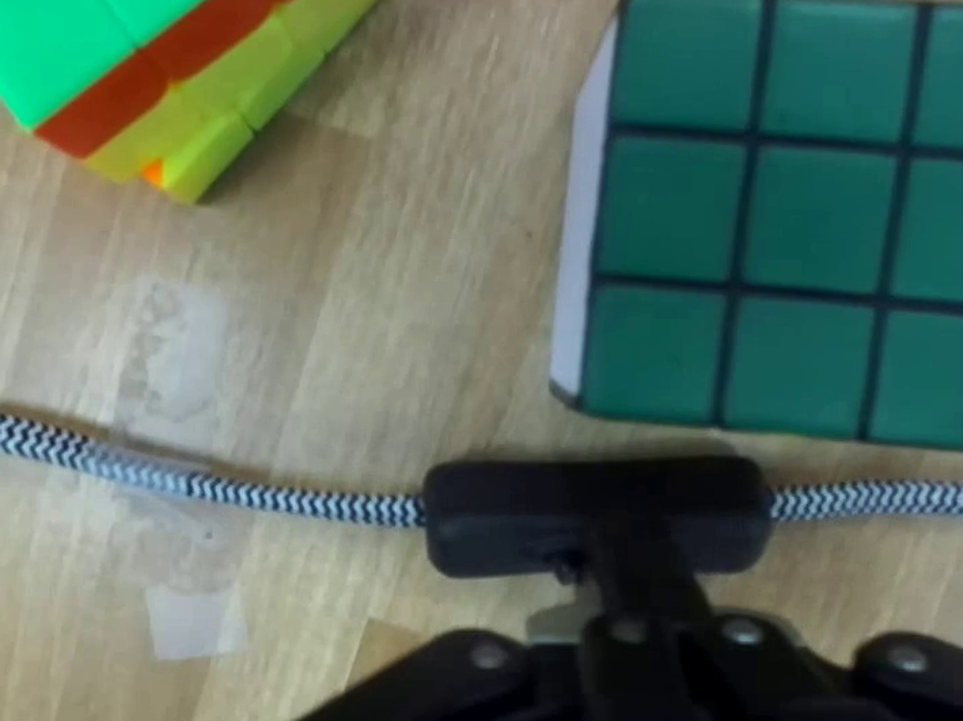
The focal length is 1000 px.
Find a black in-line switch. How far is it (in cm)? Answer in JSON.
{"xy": [500, 520], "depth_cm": 16.7}
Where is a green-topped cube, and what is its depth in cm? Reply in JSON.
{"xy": [821, 220], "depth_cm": 12.4}
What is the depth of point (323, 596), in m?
0.19
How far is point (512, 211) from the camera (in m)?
0.18
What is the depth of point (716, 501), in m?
0.17
